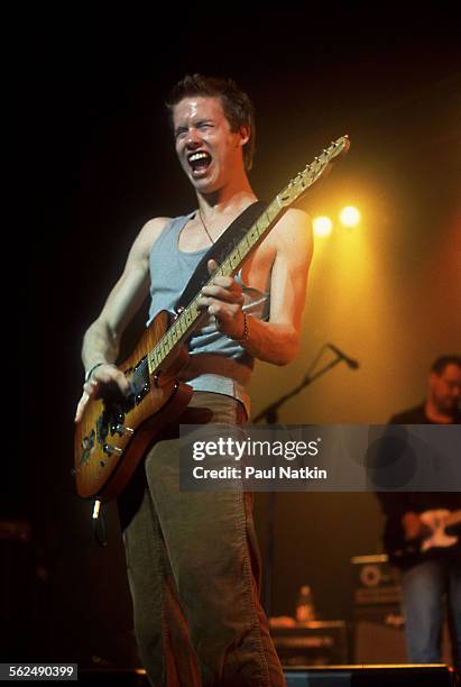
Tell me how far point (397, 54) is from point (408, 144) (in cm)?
42

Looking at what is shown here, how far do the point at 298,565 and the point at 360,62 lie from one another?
297 centimetres

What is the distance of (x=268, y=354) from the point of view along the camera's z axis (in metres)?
1.60

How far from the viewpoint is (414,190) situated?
135 inches

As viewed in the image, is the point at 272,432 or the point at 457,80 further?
the point at 457,80

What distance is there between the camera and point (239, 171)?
196 cm

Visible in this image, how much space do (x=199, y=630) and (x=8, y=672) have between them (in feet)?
3.19

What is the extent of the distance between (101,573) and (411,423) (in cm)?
140

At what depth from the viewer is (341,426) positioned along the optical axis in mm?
3348

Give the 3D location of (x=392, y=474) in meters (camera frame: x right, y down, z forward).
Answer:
(0.62, 0.50, 2.99)

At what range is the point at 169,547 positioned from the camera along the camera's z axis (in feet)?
5.06

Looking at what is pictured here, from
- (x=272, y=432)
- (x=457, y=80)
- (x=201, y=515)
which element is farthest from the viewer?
(x=457, y=80)

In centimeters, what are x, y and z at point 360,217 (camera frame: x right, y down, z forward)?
(60, -58, 361)

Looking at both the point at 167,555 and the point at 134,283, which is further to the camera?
the point at 134,283

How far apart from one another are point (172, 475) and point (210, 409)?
0.51 feet

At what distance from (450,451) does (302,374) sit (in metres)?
1.17

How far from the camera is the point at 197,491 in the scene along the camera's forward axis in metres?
1.52

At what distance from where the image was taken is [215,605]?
1441 mm

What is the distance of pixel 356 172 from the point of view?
3.60 metres

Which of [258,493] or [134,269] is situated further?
[258,493]

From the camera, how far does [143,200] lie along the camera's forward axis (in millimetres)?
3668

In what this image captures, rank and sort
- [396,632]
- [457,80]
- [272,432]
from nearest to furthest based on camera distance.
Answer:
1. [272,432]
2. [457,80]
3. [396,632]

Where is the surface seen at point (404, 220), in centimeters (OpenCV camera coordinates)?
(77, -54, 346)
